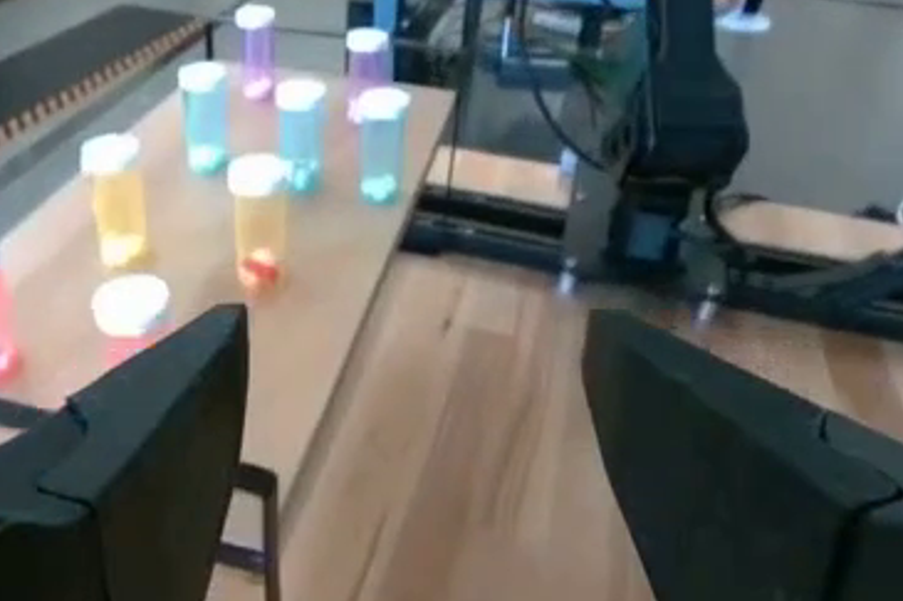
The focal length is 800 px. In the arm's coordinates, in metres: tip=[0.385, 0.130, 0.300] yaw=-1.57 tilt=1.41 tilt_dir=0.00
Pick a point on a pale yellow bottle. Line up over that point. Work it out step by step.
Pale yellow bottle: at (110, 154)
Going straight down, the gripper lands: below the image
Error right in the image: about -0.126 m
Error up in the image: about 0.252 m
Image right, in the arm's axes = (cos(yaw), sin(yaw)) = (cos(-1.57), sin(-1.57)) = (0.001, -1.000)
Image up, in the arm's axes = (-sin(yaw), cos(yaw)) = (1.000, 0.001)
Move = error right * image right + error up * image up = -0.126 * (0.001, -1.000) + 0.252 * (1.000, 0.001) = (0.252, 0.126) m
Goal = tip + move = (0.385, 0.130) + (0.252, 0.126) = (0.637, 0.256) m
Length of the move = sqrt(0.252^2 + 0.126^2) = 0.282 m
Lined up before the move (within 0.02 m)? 0.282 >= 0.02, so no
